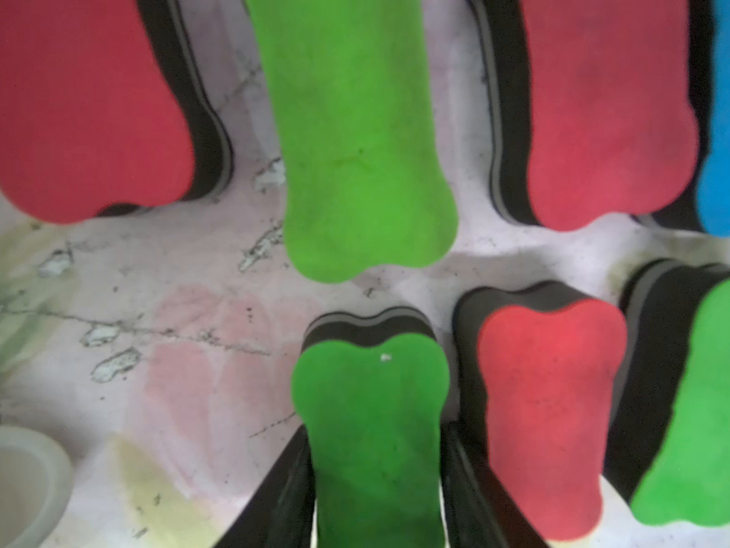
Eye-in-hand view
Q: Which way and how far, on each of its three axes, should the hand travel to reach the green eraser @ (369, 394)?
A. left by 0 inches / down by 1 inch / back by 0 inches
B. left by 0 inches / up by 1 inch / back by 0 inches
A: B. left by 0 inches / up by 1 inch / back by 0 inches
